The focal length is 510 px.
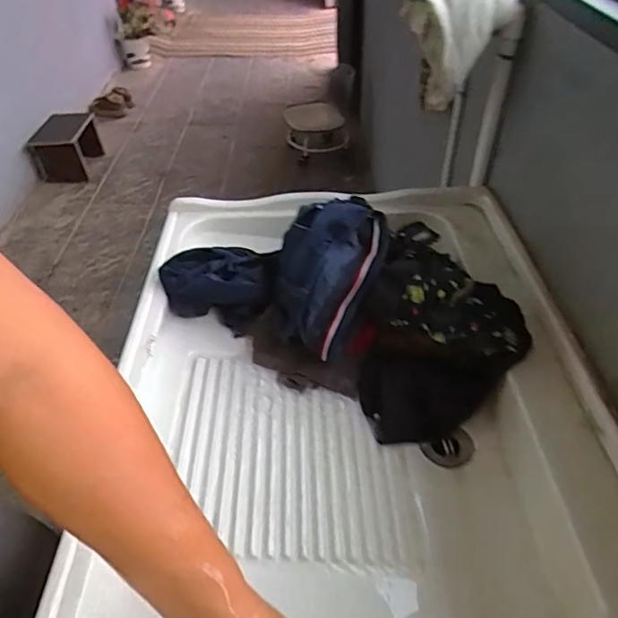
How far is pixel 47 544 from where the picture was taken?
0.699m

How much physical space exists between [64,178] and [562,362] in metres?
2.362

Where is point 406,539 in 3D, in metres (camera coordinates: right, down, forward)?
(0.105, 0.249, 0.557)

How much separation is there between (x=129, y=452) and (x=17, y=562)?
0.448 metres

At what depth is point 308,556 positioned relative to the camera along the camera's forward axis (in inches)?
20.55

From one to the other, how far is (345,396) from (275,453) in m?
0.121

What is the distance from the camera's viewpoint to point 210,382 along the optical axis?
65.9 cm

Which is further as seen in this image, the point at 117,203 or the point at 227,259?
the point at 117,203

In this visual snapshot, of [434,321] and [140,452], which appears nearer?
[140,452]

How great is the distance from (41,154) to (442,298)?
7.786ft

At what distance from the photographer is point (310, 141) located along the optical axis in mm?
2574

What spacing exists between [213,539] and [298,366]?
342 mm

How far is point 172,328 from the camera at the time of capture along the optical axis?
71.5cm

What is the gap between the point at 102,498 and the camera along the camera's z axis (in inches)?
12.19

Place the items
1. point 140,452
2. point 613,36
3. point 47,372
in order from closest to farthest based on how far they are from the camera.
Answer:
point 47,372, point 140,452, point 613,36

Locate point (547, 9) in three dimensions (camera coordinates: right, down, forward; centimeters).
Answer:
(29.0, -36.4, 61.6)

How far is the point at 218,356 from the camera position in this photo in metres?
0.688

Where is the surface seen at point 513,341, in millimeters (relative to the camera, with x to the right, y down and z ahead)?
(234, 37, 589)

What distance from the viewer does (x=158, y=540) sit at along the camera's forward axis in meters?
0.323

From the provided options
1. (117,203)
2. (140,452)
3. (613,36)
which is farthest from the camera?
(117,203)

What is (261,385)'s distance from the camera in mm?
659

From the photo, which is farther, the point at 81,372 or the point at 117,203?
the point at 117,203

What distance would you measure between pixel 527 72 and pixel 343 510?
0.645 m
